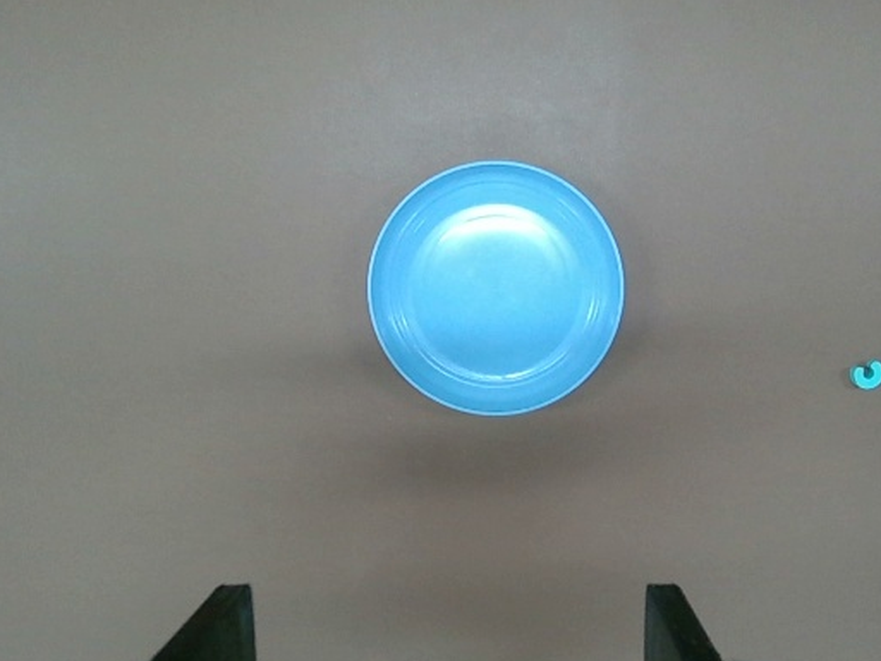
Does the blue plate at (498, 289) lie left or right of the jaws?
Right

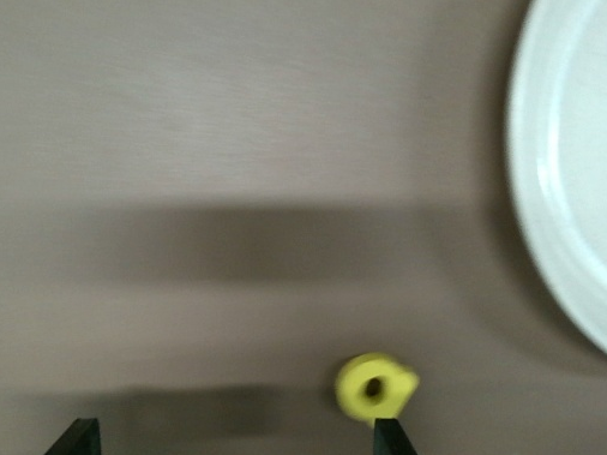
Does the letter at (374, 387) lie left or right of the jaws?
Right

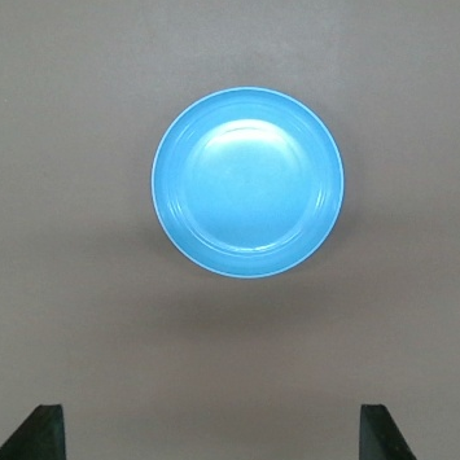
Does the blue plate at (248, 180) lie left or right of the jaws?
Right

